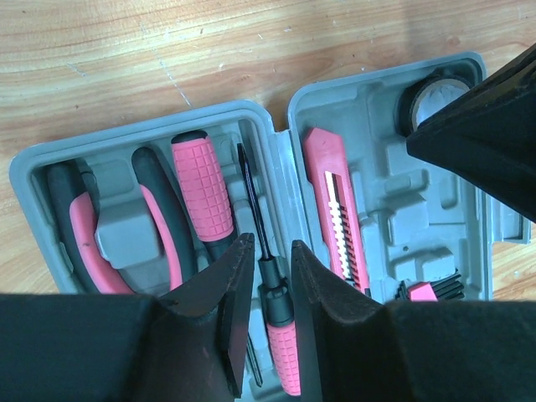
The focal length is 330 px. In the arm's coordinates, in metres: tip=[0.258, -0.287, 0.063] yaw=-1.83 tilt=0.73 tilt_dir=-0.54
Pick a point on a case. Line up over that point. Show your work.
Case: pixel (430, 225)
Where the gripper would land: (258, 227)
Offset right in the image ≈ 0.117 m
Offset up in the image ≈ -0.006 m
Image right, in the arm's axes = (cos(yaw), sin(yaw)) = (cos(-1.83), sin(-1.83)) = (-0.256, -0.967)
Image up, in the arm's axes = (-sin(yaw), cos(yaw)) = (0.967, -0.256)
Move = offset right · image right + offset up · image up = 0.117 · (-0.256, -0.967) + (-0.006) · (0.967, -0.256) = (-0.036, -0.112) m
New position = tip + move = (0.258, -0.287) + (-0.036, -0.112) = (0.222, -0.399) m
Distance to move = √((-0.036)² + (-0.112)²) = 0.118 m
Lined up already (within 0.02 m)? 0.118 ≥ 0.02, so no
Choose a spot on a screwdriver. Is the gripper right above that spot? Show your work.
Screwdriver: pixel (276, 301)
Where the gripper would land: (258, 227)
Offset right in the image ≈ 0.011 m
Offset up in the image ≈ -0.044 m
Image right, in the arm's axes = (cos(yaw), sin(yaw)) = (cos(-1.83), sin(-1.83)) = (-0.256, -0.967)
Image up, in the arm's axes = (-sin(yaw), cos(yaw)) = (0.967, -0.256)
Move = offset right · image right + offset up · image up = 0.011 · (-0.256, -0.967) + (-0.044) · (0.967, -0.256) = (-0.045, 0.001) m
New position = tip + move = (0.258, -0.287) + (-0.045, 0.001) = (0.213, -0.286) m
Distance to move = √((-0.045)² + 0.001²) = 0.045 m
Lined up (within 0.02 m)? 0.045 ≥ 0.02, so no
